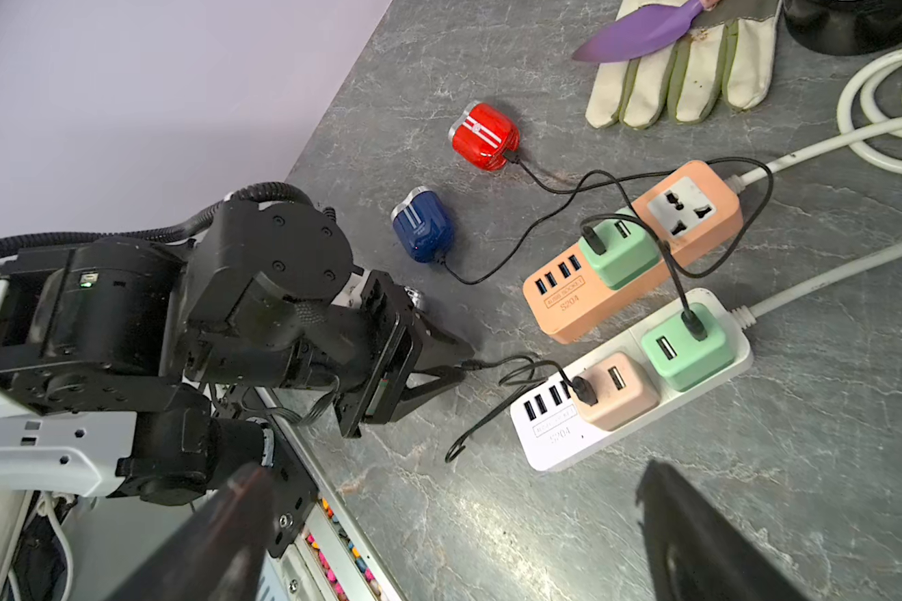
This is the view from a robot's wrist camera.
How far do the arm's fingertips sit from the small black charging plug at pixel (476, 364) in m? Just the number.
0.307
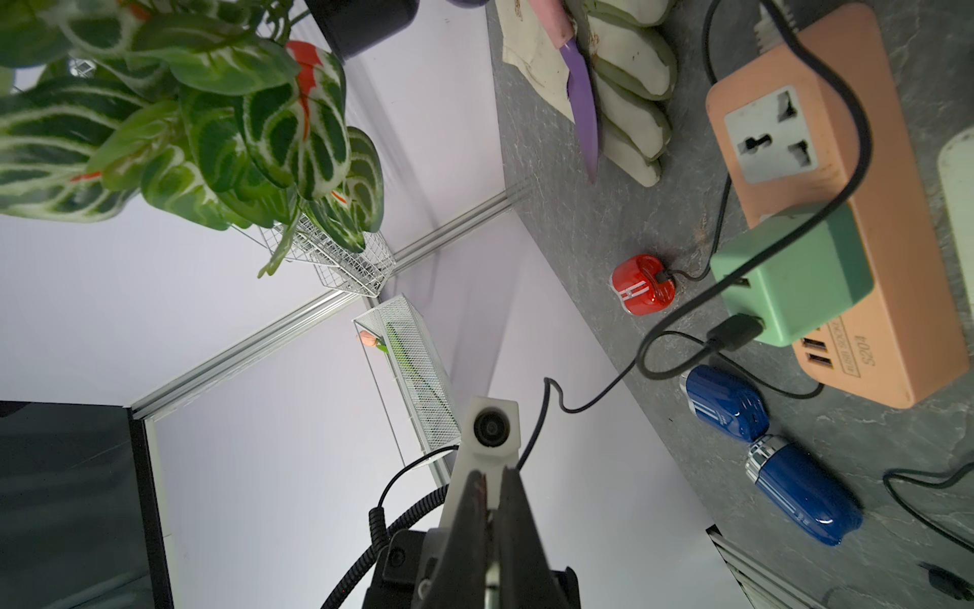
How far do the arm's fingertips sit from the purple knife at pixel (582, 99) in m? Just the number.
0.302
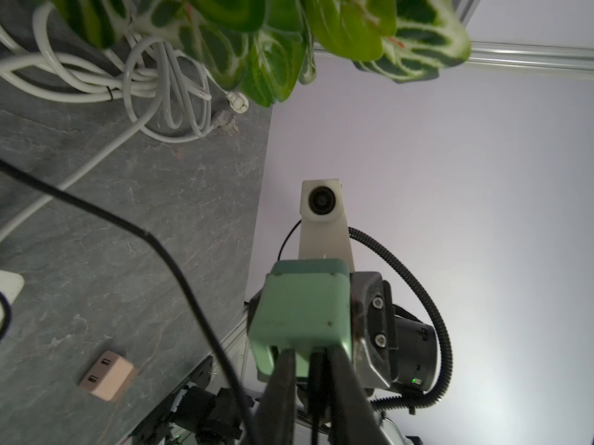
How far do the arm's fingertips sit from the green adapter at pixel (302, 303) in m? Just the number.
0.020
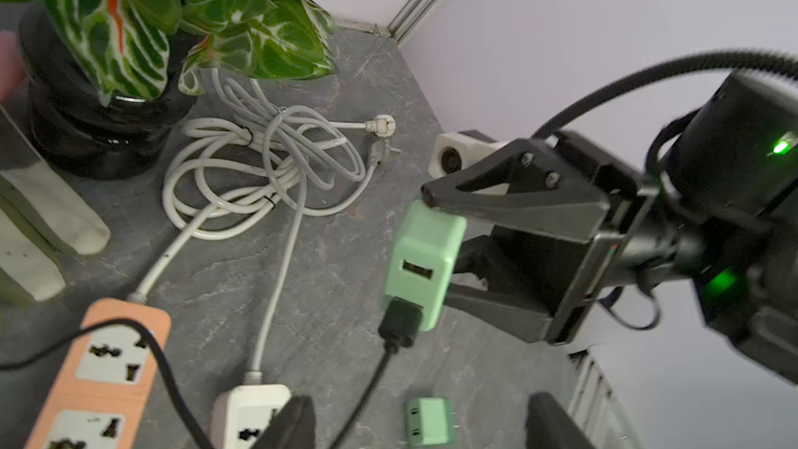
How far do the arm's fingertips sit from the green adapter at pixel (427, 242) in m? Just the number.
0.056
